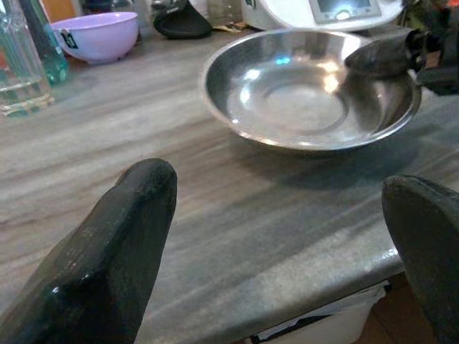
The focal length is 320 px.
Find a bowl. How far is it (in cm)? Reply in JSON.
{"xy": [281, 86], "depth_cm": 29.3}
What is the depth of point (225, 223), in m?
0.184
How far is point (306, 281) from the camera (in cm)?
15.0
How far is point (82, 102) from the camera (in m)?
0.372
